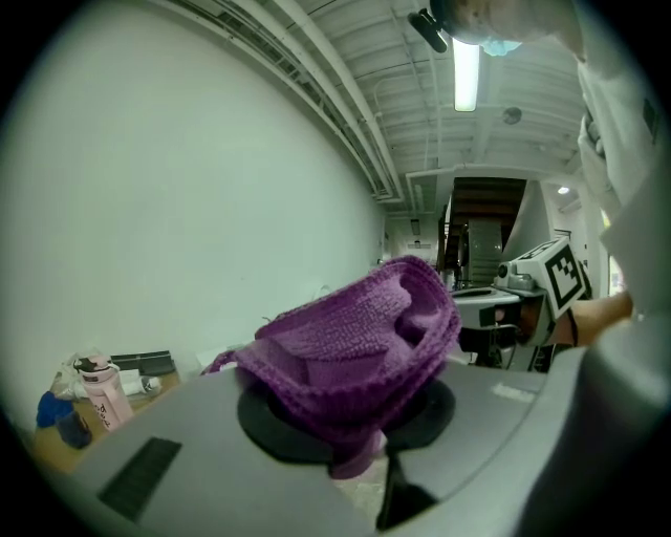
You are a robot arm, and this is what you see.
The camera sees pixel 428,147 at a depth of 65.1 in.
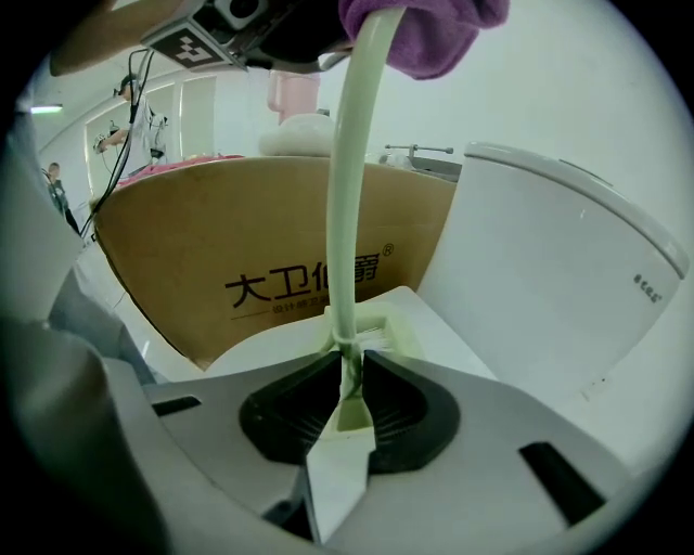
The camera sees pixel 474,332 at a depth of 9.8 in.
